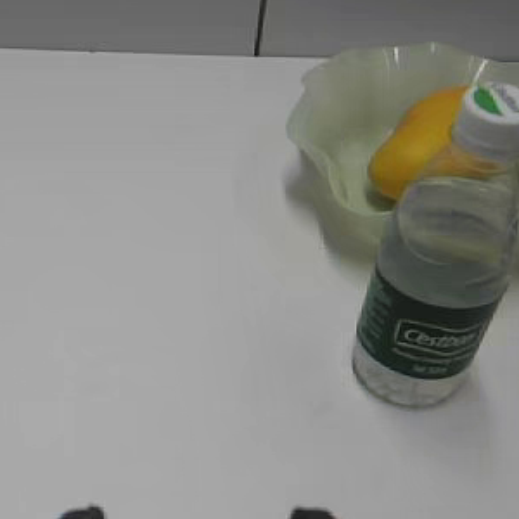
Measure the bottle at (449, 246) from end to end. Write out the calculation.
Actual size ≈ 16.7 cm
Endpoints: (400, 403), (501, 83)
Size in pixels = √((501 − 400)² + (403 − 83)²) = 336 px
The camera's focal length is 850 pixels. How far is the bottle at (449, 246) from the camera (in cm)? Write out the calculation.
Depth = focal length × actual size / size in pixels = 850 × 16.7 / 336 = 42.2 cm
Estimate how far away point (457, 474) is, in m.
0.425
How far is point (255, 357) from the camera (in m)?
0.472
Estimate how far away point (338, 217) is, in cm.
56.2
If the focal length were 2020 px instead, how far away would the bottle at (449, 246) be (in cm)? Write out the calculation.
Depth = focal length × actual size / size in pixels = 2020 × 16.7 / 336 = 100.4 cm
